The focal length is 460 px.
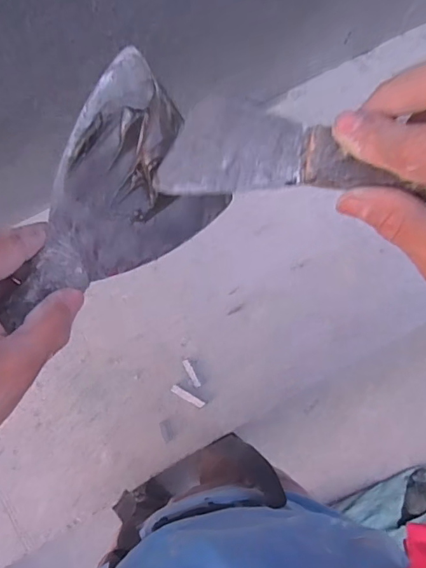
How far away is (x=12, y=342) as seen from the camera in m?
0.202

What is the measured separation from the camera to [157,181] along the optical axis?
0.806ft

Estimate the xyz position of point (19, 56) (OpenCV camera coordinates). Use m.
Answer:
(-0.173, -0.192, 0.433)

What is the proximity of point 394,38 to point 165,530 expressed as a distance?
2.730 feet

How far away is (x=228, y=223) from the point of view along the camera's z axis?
2.343ft

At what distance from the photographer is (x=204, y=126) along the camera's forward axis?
246mm

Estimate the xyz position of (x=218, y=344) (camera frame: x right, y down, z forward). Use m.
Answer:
(0.006, 0.097, 0.685)

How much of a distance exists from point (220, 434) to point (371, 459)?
107.7cm

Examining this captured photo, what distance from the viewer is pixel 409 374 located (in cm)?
147.8

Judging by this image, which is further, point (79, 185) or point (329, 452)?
point (329, 452)

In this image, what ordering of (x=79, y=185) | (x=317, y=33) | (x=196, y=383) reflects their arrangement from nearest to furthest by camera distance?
(x=79, y=185) < (x=196, y=383) < (x=317, y=33)

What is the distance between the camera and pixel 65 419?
61.4 centimetres

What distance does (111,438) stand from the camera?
61.7 cm

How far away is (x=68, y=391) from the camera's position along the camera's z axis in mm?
622

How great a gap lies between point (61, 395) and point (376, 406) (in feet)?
3.832

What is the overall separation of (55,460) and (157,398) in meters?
0.170

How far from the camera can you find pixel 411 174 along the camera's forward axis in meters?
0.210

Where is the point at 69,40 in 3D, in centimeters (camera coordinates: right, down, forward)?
(-13.2, -21.1, 45.2)

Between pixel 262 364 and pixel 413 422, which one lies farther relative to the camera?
pixel 413 422

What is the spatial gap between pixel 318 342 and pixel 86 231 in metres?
0.532

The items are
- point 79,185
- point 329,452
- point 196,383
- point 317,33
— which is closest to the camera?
point 79,185

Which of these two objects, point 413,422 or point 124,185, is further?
point 413,422

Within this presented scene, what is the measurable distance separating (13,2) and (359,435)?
57.80 inches
